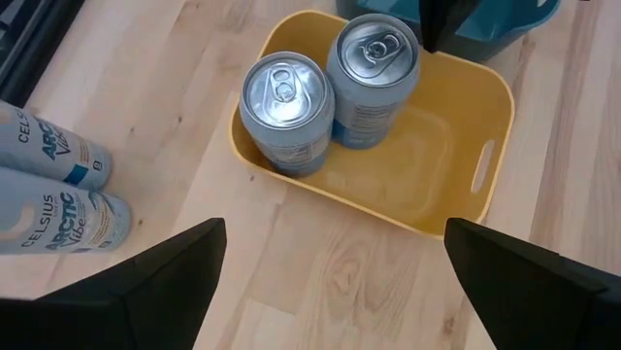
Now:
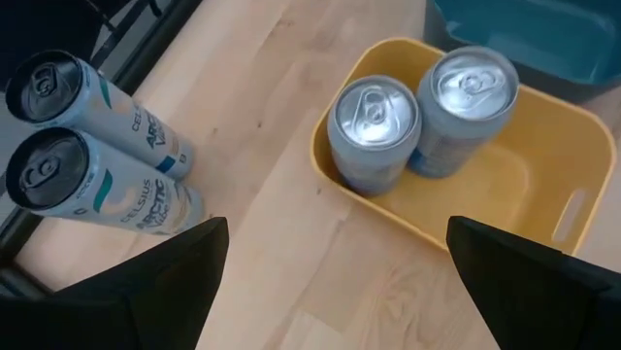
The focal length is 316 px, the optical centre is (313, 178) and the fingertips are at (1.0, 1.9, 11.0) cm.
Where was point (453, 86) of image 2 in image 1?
[357, 54]
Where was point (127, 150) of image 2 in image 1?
[18, 166]
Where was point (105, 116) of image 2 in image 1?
out of view
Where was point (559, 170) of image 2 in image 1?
[472, 125]
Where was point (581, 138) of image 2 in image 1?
[485, 92]
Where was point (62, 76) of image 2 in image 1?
out of view
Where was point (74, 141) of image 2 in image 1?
out of view
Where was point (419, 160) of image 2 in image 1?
[344, 133]
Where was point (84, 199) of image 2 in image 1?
out of view
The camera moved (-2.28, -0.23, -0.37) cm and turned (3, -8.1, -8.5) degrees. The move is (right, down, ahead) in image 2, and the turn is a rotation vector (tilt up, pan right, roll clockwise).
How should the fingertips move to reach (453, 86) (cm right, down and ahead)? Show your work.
Same point in image 1: (357, 54)
Lens distortion: small
Corrected for the turn = (357, 54) rotated by (-3, 8.1, 8.5) degrees = (420, 80)
Disparity in x = 420 - 453 = -33 px
Pixels from centre = 420 - 313 = 107 px
Depth = (focal length * move right - pixels from centre * move ahead) / disparity = (316 * (-2.28) - 107 * (-0.37)) / (-33) = (-720.48 - (-39.59)) / (-33) = -680.89 / (-33) = 20.6 cm
Right of the camera = (x - centre x) * depth / focal length = (453 - 313) * 20.6 / 316 = 9.1 cm
Down from the camera = (y - centre y) * depth / focal length = (86 - 178) * 20.6 / 316 = -6.0 cm
From the fingertips = (right, down, depth) - fingertips = (9.1, -6.0, 20.6) - (1.0, 1.9, 11.0) = (8.1, -7.9, 9.6) cm
Is that point where the fingertips would close? no
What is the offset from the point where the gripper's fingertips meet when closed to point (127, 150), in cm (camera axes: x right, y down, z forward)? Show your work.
Same point in image 1: (18, 166)
Lens distortion: small
Corrected for the turn = (18, 166) rotated by (-3, 8.1, 8.5) degrees = (96, 147)
Disparity in x = 96 - 127 = -31 px
Pixels from centre = 96 - 313 = -217 px
Depth = (focal length * move right - pixels from centre * move ahead) / disparity = (316 * (-2.28) - (-217) * (-0.37)) / (-31) = (-720.48 - 80.29) / (-31) = -800.77 / (-31) = 25.8 cm
Right of the camera = (x - centre x) * depth / focal length = (127 - 313) * 25.8 / 316 = -15.2 cm
Down from the camera = (y - centre y) * depth / focal length = (150 - 178) * 25.8 / 316 = -2.3 cm
From the fingertips = (right, down, depth) - fingertips = (-15.2, -2.3, 25.8) - (1.0, 1.9, 11.0) = (-16.2, -4.2, 14.8) cm
Is that point where the fingertips would close? no
